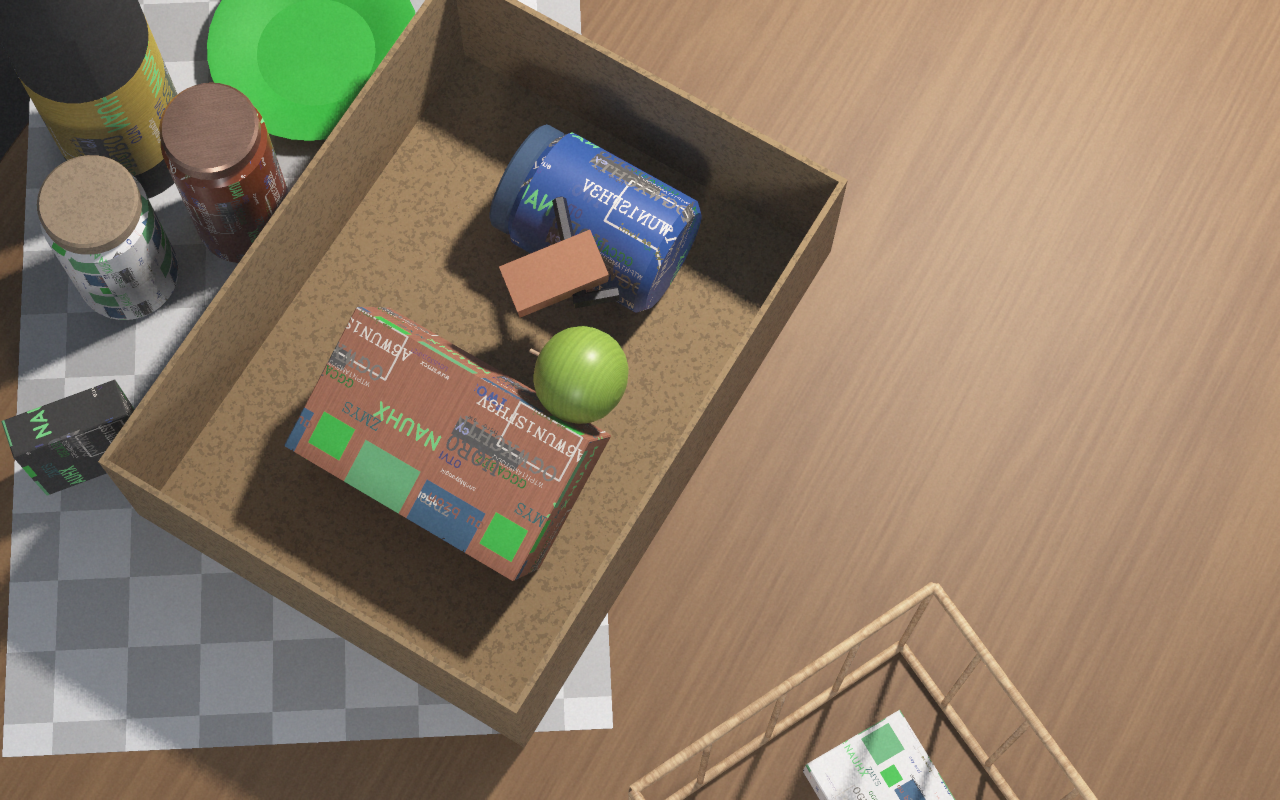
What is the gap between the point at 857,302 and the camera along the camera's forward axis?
4.981 ft

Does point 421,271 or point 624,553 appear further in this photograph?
point 421,271

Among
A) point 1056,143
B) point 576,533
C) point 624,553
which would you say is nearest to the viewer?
point 624,553

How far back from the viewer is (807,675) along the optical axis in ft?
4.157

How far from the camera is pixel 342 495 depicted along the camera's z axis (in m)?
1.468

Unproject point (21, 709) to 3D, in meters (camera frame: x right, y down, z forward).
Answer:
(-0.397, 0.199, 1.424)

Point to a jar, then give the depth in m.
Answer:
[107, 237], 1.389 m

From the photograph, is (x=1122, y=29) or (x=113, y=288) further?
(x=1122, y=29)

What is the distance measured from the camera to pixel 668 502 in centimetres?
143.7

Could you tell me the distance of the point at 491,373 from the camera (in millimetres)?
1427

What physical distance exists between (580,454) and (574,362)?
0.192 feet

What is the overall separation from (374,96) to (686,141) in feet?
0.690

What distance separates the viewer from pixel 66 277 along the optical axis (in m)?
1.518

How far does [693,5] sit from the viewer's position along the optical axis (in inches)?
62.57

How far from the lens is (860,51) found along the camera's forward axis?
5.180 ft

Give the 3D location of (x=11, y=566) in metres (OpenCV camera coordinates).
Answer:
(-0.412, 0.109, 1.454)

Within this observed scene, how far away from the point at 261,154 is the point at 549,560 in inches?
12.64

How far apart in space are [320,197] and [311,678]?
31.3cm
